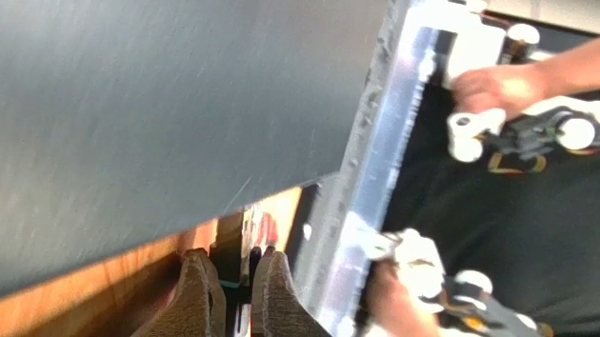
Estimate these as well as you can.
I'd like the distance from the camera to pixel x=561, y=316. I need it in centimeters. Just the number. 97.5
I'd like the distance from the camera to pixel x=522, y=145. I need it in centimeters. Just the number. 92.4
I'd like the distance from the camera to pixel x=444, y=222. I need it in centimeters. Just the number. 97.0
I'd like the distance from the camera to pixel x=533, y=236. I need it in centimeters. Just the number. 94.9
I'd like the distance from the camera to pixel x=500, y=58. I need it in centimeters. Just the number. 105.2
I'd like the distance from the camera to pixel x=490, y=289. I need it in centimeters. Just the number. 94.2
